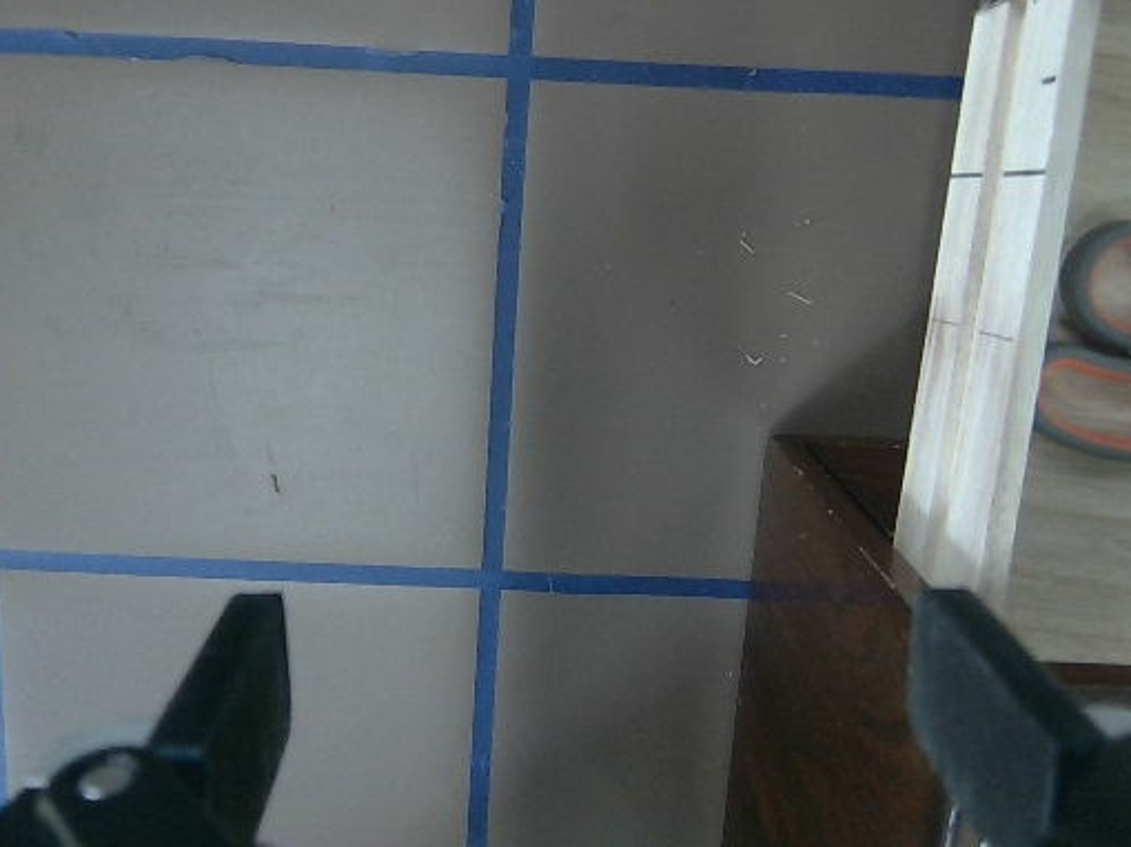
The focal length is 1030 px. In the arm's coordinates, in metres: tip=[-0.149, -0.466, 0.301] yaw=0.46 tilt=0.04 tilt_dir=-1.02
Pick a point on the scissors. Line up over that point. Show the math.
Scissors: at (1125, 393)
Spot straight below the gripper: (538, 344)
Gap right in the image ~ 0.209 m
Gap up in the image ~ -0.003 m
Image right, in the arm's axes = (cos(yaw), sin(yaw)) = (cos(0.46), sin(0.46)) = (0.896, 0.444)
Image up, in the arm's axes = (-sin(yaw), cos(yaw)) = (-0.444, 0.896)
Move = gap right * image right + gap up * image up = 0.209 * (0.896, 0.444) + (-0.003) * (-0.444, 0.896) = (0.189, 0.090) m
Goal = tip + move = (-0.149, -0.466) + (0.189, 0.090) = (0.040, -0.376) m
Distance to move = sqrt(0.189**2 + 0.090**2) = 0.209 m
Lined up already (within 0.02 m)? 0.209 >= 0.02, so no
